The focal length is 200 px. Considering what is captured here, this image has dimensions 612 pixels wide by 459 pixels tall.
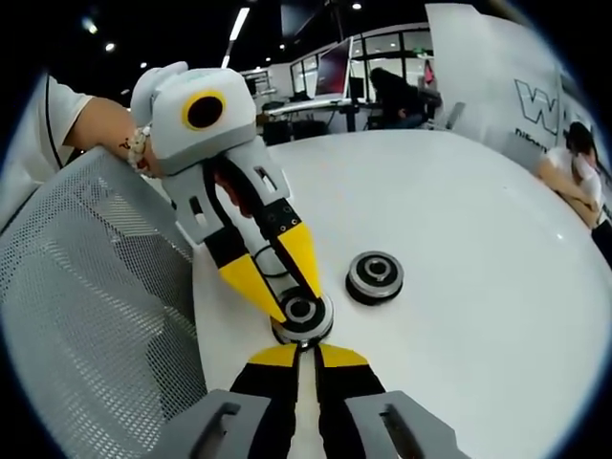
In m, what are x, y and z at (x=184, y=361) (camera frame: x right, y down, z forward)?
(-0.102, 0.097, 0.123)

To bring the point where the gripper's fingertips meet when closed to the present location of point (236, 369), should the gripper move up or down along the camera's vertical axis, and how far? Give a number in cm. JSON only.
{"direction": "down", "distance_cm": 2.3}

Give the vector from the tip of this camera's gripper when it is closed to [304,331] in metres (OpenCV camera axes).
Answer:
(-0.006, -0.009, -0.012)

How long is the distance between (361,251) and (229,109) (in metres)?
0.16

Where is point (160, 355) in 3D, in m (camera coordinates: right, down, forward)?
(-0.121, 0.091, 0.113)

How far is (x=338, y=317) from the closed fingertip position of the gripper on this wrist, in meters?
0.02

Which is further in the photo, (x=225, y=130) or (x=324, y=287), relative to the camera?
(x=324, y=287)

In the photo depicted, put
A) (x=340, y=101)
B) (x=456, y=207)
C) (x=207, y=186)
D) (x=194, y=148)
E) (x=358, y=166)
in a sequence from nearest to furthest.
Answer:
(x=194, y=148)
(x=207, y=186)
(x=456, y=207)
(x=358, y=166)
(x=340, y=101)

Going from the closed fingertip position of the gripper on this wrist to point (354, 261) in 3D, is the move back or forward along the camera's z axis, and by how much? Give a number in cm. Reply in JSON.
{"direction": "forward", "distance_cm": 2.7}

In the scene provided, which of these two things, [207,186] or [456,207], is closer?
[207,186]

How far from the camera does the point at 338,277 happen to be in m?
0.17

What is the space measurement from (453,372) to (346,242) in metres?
0.15

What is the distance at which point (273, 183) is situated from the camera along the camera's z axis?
13.5 centimetres

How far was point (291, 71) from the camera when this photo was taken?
357.9 centimetres

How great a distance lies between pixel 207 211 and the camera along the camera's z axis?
119 mm

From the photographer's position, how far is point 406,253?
17.7 centimetres

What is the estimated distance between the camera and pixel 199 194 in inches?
4.75

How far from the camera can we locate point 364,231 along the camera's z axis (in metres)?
0.21

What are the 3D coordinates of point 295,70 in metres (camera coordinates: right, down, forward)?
(-0.302, -4.201, 3.561)

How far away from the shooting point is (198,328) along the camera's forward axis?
13.5cm

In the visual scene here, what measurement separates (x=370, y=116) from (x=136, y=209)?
2.15 meters

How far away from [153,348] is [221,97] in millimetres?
192

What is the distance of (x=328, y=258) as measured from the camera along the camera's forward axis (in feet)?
0.60

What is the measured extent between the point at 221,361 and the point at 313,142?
53.8 cm

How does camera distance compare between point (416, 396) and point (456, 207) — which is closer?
point (416, 396)

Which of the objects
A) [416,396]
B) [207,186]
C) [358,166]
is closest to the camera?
[416,396]

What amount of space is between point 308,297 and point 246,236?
0.12 metres
